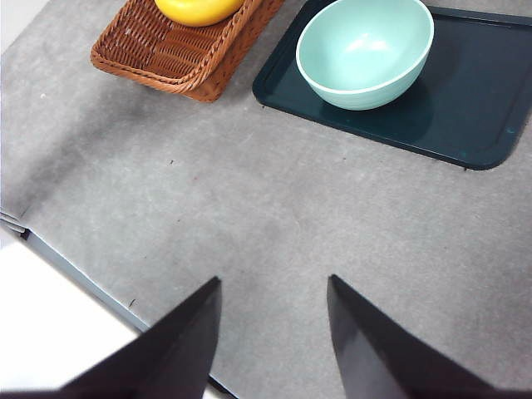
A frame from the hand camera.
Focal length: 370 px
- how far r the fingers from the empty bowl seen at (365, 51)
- 33.5 centimeters
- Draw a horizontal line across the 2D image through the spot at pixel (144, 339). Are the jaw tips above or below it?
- above
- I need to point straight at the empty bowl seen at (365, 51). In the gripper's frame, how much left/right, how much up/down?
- right: 9.5 centimeters and up: 7.4 centimeters
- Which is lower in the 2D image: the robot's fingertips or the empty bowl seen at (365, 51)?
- the robot's fingertips
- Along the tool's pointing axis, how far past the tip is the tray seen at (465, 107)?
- 23.7 centimeters
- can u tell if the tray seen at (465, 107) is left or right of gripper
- right
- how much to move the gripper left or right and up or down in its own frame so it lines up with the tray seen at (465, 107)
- right: 17.1 centimeters and up: 2.6 centimeters
